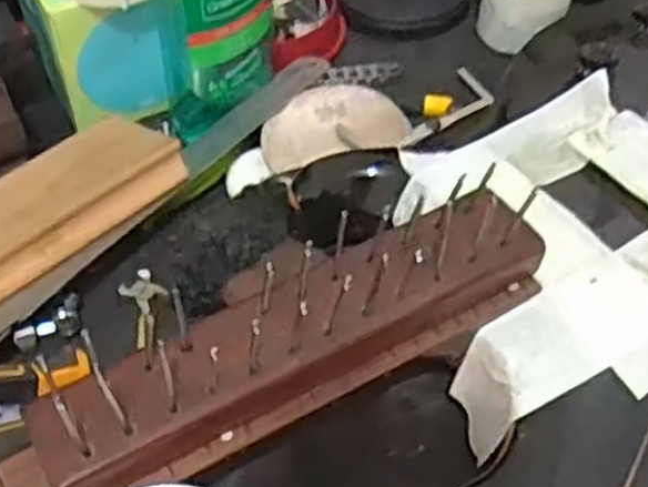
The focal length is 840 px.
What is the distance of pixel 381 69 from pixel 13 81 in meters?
0.278

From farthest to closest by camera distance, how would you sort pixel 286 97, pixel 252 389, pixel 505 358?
pixel 286 97 > pixel 505 358 > pixel 252 389

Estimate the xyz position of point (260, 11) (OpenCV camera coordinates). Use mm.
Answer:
(-42, -151, 553)

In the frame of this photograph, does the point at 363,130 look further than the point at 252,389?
Yes

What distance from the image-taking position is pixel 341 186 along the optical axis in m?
0.489

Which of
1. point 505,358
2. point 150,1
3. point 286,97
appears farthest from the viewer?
point 286,97

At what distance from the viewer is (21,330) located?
48.2 cm

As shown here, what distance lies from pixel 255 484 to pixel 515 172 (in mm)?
226

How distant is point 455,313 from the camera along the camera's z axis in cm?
41.4

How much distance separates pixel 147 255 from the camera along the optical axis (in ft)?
1.729

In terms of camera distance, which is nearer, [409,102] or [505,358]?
[505,358]

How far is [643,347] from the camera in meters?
0.414

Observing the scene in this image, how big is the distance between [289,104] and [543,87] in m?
0.177

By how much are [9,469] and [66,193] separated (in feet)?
0.611

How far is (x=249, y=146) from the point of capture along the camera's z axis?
558mm

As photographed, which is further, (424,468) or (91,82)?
(91,82)

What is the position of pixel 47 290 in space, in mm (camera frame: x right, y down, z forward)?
(-159, 27, 467)

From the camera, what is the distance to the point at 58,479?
33.2 centimetres

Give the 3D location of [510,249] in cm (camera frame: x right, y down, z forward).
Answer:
(9.0, 0.3, 42.2)

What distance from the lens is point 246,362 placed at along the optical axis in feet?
1.214

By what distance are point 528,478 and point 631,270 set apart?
117 mm

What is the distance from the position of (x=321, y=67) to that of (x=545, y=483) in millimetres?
337

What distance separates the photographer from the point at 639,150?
0.491 metres
